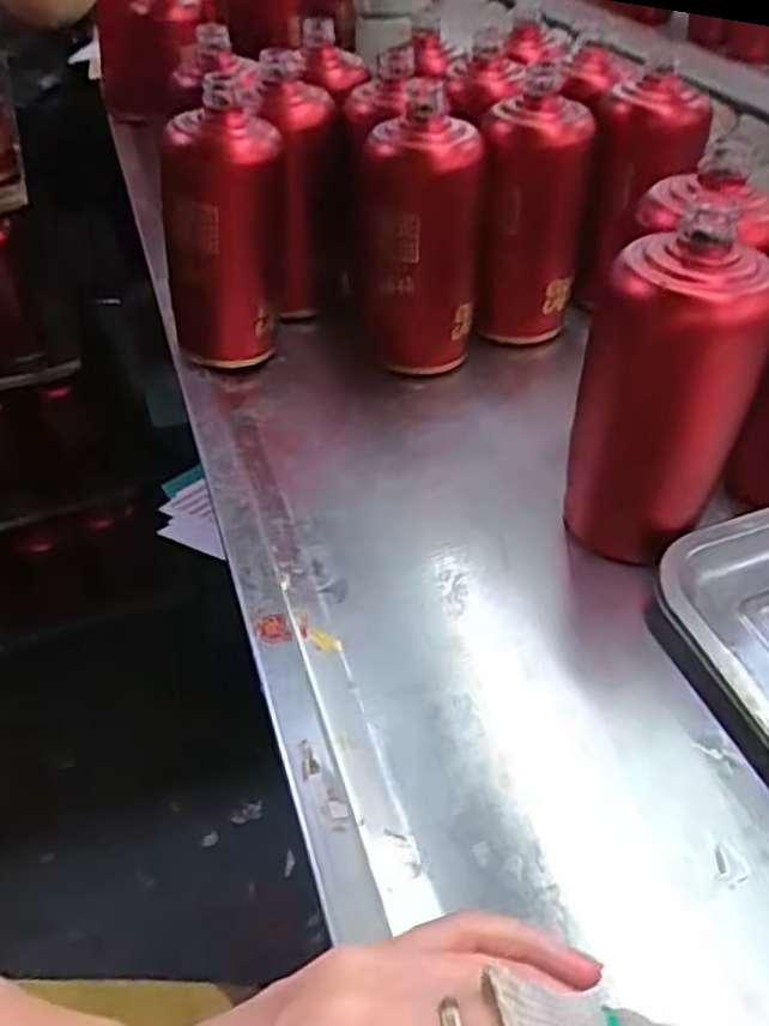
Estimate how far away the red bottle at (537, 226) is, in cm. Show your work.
Edge pixels: (546, 76), (508, 345)
True size ≈ 20.4 cm
Size in the image = √((546 - 508)² + (345 - 76)²) = 272 px
Focal length ≈ 790 px
Depth = focal length × true size / size in the image = 790 × 20.4 / 272 = 59.2 cm
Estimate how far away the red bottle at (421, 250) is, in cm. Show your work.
Edge pixels: (421, 89), (421, 377)
True size ≈ 20.8 cm
Size in the image = 377 - 89 = 288 px
Depth = focal length × true size / size in the image = 790 × 20.8 / 288 = 57.1 cm
